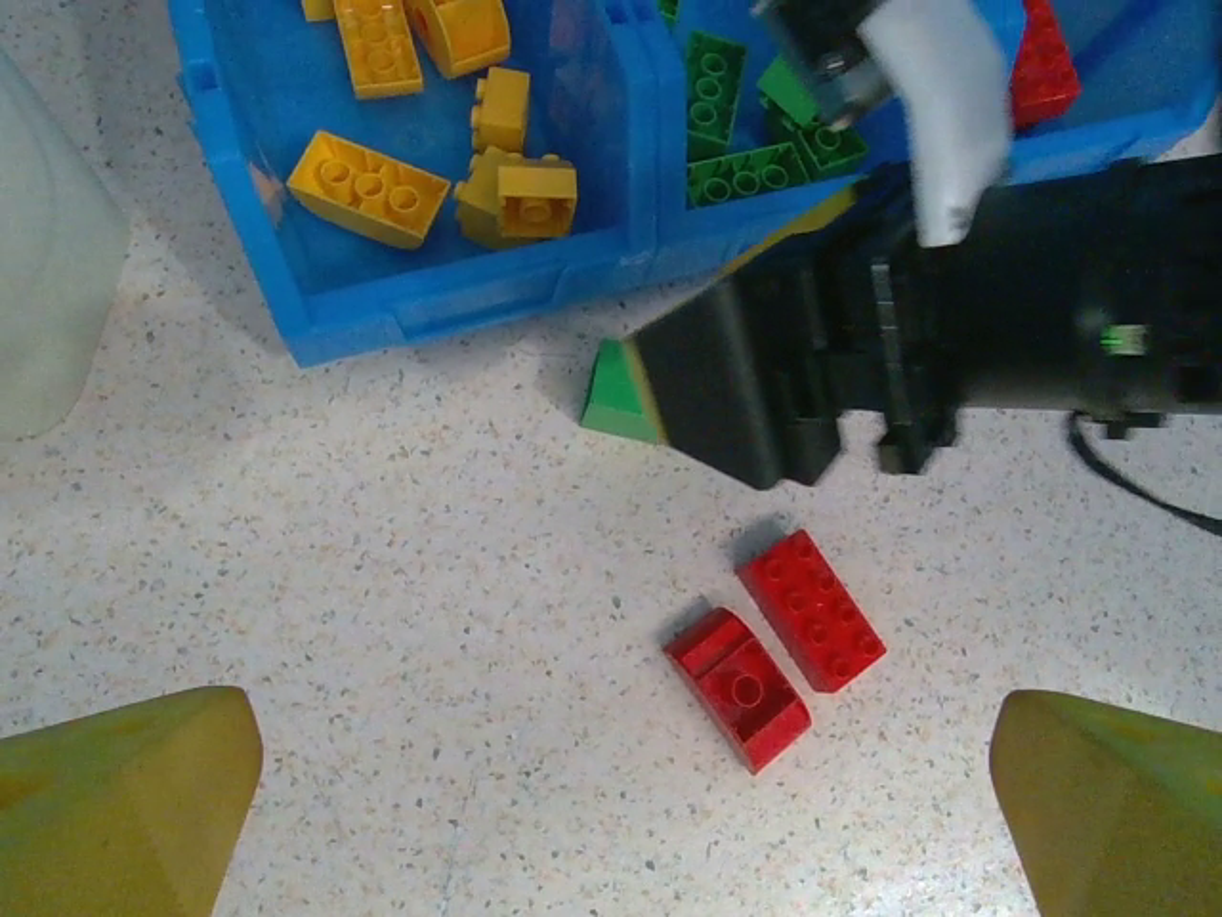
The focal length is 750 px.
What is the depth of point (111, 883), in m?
0.069
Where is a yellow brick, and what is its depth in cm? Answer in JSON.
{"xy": [375, 195], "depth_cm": 33.7}
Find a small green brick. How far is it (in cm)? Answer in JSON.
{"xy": [715, 58], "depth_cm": 37.5}
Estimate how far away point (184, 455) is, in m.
0.311
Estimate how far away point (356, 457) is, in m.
0.322
